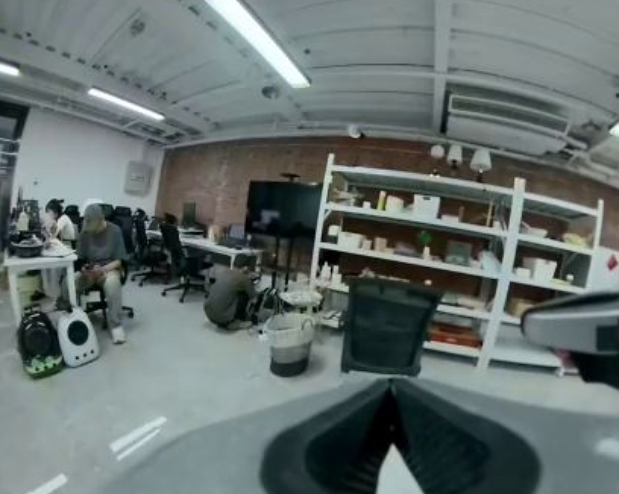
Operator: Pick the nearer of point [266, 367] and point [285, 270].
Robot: Point [266, 367].
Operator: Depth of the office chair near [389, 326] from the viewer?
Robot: ~1.11 m.
